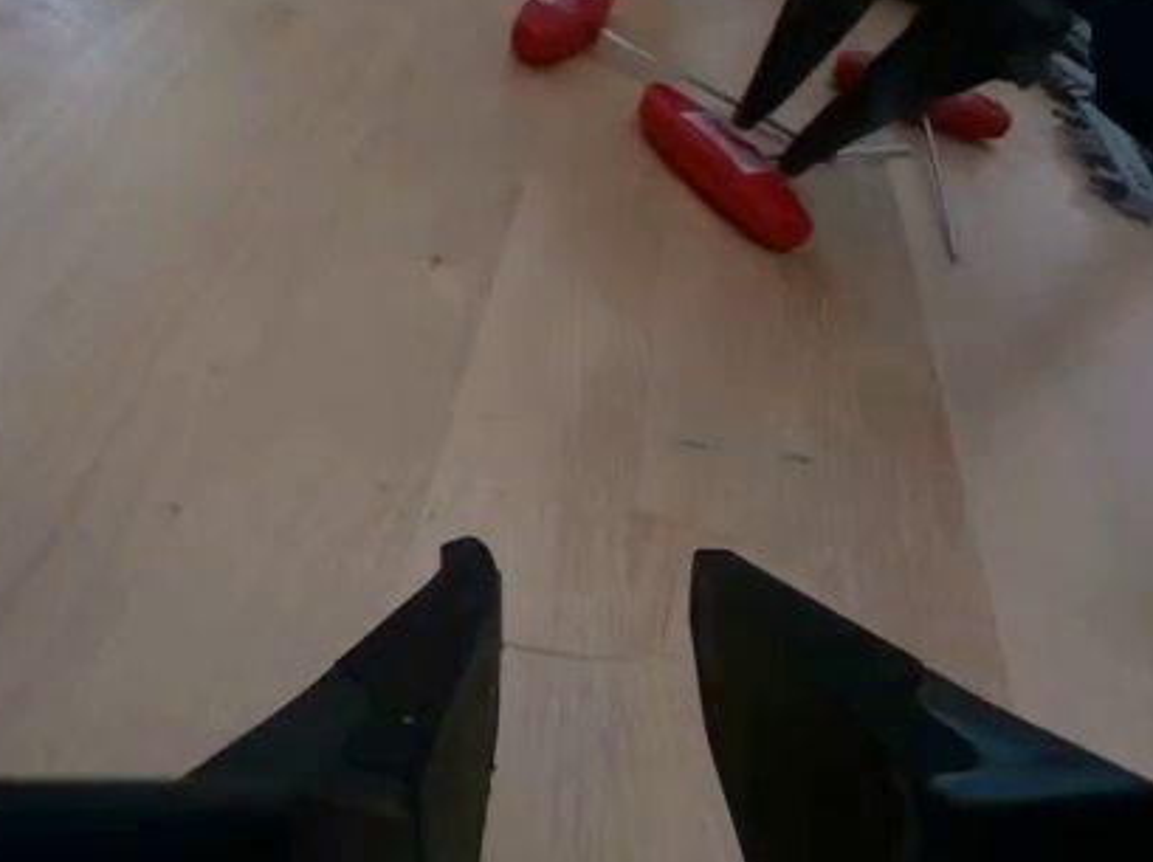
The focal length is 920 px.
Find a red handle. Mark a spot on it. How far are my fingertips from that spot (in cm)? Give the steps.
Where the fingertips would meet: pixel (589, 590), depth ≈ 11.0 cm
Red handle: pixel (697, 142), depth ≈ 29.0 cm
Ahead = object depth - fingertip depth = 29.0 - 11.0 = 18.0 cm
Right of the fingertips ≈ 5.1 cm
Down from the fingertips ≈ -11.1 cm
Straight-line distance = sqrt(ahead^2 + right^2 + down^2) = sqrt(18.0^2 + 5.1^2 + (-11.1)^2) = 21.8 cm
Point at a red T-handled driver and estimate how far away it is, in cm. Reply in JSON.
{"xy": [971, 116], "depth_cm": 37.1}
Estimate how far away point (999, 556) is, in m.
0.22
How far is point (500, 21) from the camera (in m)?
0.34
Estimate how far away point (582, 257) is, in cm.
25.3
